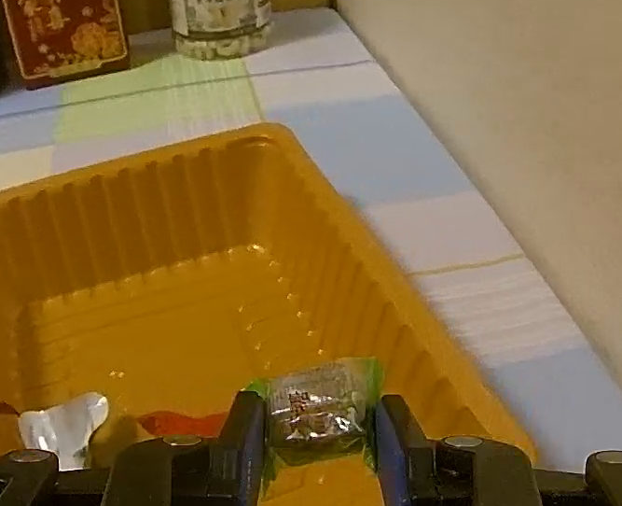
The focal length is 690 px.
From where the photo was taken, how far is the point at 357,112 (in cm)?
55.0

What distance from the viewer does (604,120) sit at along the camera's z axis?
304 millimetres

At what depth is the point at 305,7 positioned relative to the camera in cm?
73.5

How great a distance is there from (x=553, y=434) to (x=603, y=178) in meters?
0.124

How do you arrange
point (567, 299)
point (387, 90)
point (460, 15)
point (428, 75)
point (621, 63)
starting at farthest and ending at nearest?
point (387, 90)
point (428, 75)
point (460, 15)
point (567, 299)
point (621, 63)

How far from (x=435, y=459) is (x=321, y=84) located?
20.59 inches

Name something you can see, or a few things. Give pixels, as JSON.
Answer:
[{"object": "green-edged clear candy packet", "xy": [322, 401]}]

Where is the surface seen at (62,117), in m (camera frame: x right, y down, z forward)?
(-0.217, -0.118, 0.577)

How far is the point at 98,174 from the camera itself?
377 mm

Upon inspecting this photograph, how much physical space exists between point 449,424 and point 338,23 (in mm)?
540

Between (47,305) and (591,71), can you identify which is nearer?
(591,71)

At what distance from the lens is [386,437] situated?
11.9cm

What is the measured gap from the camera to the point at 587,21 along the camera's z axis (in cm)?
30.1

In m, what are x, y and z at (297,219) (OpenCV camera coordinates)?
(-0.007, -0.018, 0.373)

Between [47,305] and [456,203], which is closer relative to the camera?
[47,305]

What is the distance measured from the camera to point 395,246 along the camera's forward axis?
41.6 cm

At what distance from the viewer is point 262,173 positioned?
0.404m

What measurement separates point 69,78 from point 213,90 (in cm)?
15.3
